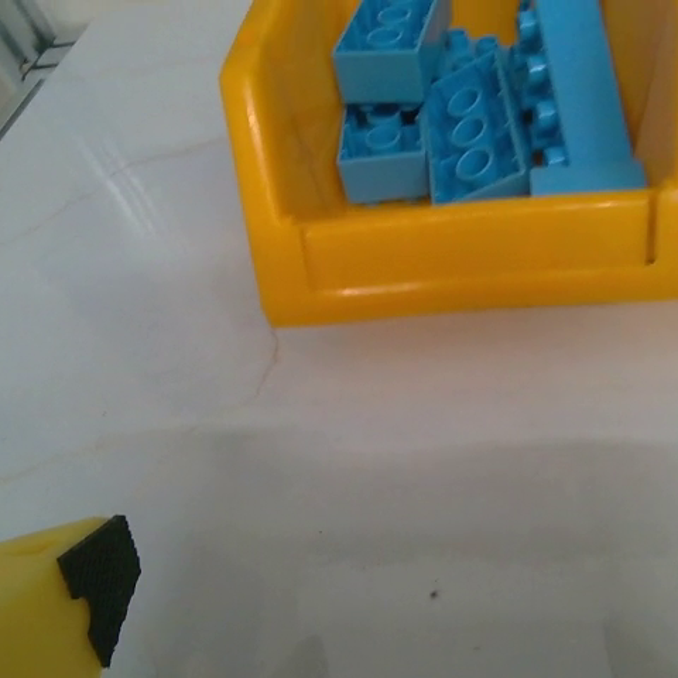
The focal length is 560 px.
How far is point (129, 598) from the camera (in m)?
0.094
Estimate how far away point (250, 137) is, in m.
0.143
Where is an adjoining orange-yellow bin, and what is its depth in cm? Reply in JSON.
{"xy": [334, 262], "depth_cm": 15.1}
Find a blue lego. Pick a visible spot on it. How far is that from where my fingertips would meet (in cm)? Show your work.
Where the fingertips would meet: pixel (405, 544), depth ≈ 9.4 cm
Blue lego: pixel (382, 161), depth ≈ 20.3 cm
Ahead = object depth − fingertip depth = 20.3 − 9.4 = 10.9 cm
Right of the fingertips ≈ -0.7 cm
Down from the fingertips ≈ -10.0 cm
Straight-line distance = √(ahead² + right² + down²) = √(10.9² + (-0.7)² + (-10.0)²) = 14.8 cm
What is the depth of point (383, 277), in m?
0.150
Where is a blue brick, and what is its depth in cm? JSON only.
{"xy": [387, 52], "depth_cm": 19.6}
